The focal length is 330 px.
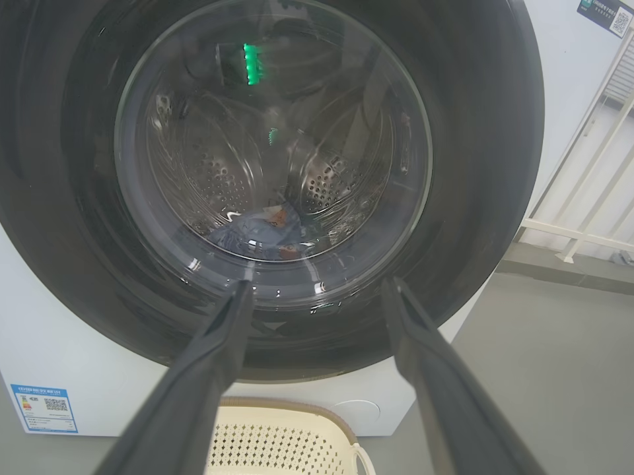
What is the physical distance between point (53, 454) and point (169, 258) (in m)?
0.378

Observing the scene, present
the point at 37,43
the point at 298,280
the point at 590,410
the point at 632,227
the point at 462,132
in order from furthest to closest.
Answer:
the point at 632,227 → the point at 590,410 → the point at 298,280 → the point at 462,132 → the point at 37,43

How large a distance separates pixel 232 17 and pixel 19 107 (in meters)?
0.168

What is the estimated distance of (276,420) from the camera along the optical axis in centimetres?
45.7

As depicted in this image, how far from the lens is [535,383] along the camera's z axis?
2.600 feet

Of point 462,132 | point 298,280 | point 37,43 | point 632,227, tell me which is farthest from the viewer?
point 632,227

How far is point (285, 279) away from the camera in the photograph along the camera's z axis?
15.83 inches

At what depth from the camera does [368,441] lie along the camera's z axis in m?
0.579

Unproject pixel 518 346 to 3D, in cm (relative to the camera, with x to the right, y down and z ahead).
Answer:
(57.7, 31.3, 90.9)

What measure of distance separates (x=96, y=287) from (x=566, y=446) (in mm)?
900

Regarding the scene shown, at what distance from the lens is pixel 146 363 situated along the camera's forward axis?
412 mm

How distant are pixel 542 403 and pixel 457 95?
81.7cm

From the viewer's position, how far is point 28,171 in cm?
24.6

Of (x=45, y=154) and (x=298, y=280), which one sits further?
(x=298, y=280)

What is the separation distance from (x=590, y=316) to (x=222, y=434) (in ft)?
4.292

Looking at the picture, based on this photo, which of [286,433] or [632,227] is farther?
[632,227]

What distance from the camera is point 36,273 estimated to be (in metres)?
0.295

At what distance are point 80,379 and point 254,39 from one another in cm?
44.9

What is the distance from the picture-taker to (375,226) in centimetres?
37.5

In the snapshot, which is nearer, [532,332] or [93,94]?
[93,94]

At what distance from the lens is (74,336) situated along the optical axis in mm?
378

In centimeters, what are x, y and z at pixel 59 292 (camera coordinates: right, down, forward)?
(-24.2, 5.2, 30.6)

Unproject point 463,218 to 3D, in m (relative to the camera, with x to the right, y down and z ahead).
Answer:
(0.146, -0.019, 0.317)
